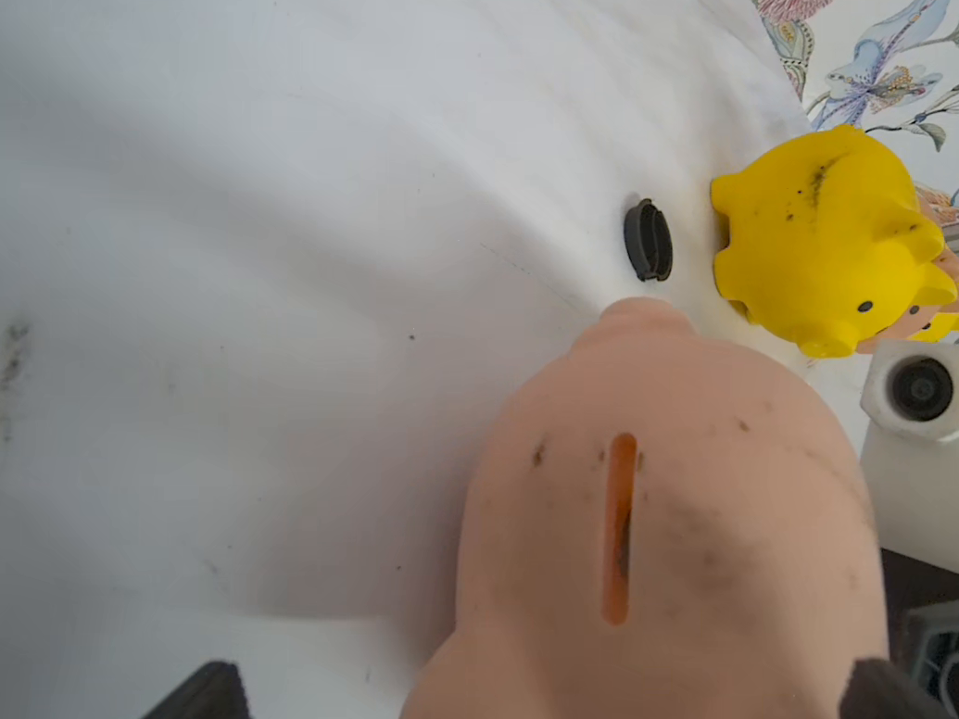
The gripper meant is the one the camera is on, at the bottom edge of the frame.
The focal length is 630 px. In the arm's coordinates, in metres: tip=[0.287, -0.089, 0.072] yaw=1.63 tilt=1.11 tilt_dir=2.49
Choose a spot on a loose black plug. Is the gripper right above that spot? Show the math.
Loose black plug: at (649, 242)
Spot straight below the gripper: (307, 655)
Error right in the image: about 0.151 m
Error up in the image: about 0.141 m
Image right, in the arm's axes = (cos(yaw), sin(yaw)) = (cos(1.63), sin(1.63)) = (-0.059, 0.998)
Image up, in the arm's axes = (-sin(yaw), cos(yaw)) = (-0.998, -0.059)
Move = error right * image right + error up * image up = 0.151 * (-0.059, 0.998) + 0.141 * (-0.998, -0.059) = (-0.150, 0.142) m
New position = tip + move = (0.287, -0.089) + (-0.150, 0.142) = (0.137, 0.053) m
Length of the move = sqrt((-0.150)^2 + 0.142^2) = 0.207 m
Lined up (within 0.02 m)? 0.207 >= 0.02, so no
